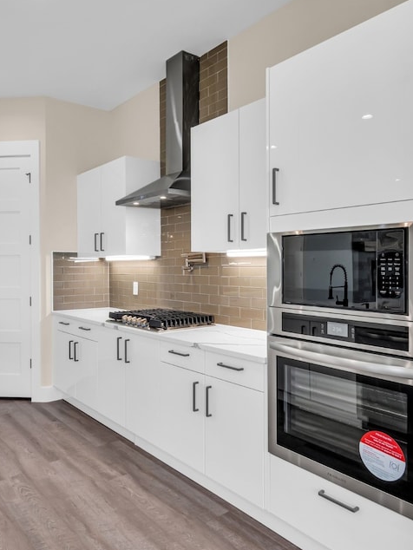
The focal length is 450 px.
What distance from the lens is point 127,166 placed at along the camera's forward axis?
3883 mm

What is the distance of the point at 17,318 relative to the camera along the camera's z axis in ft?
14.8

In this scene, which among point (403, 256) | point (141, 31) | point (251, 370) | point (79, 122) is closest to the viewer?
point (403, 256)

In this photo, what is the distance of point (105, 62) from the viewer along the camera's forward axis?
3688 millimetres

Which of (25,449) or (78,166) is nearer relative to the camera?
(25,449)

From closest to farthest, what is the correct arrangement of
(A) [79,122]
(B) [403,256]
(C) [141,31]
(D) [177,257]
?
(B) [403,256], (C) [141,31], (D) [177,257], (A) [79,122]

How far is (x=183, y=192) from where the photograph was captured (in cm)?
329

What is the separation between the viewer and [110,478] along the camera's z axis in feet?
9.48

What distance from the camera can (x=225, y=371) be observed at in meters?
2.47

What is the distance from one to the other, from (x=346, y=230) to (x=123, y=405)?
2.23 meters

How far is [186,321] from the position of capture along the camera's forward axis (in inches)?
128

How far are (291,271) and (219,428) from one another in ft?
3.30

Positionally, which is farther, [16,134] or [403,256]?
[16,134]

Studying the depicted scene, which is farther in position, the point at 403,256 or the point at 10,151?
the point at 10,151

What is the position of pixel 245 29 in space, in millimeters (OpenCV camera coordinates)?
(277, -1722, 3149)

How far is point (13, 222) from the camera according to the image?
4502 millimetres

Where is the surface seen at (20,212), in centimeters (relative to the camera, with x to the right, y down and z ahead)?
(-187, -63, 449)

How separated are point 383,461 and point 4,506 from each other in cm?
209

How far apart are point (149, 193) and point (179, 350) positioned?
1252mm

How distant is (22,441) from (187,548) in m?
1.85

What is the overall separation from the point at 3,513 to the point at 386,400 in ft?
7.00

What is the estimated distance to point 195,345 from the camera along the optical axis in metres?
2.66

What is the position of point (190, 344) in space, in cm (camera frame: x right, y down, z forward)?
(-10, 41, 269)
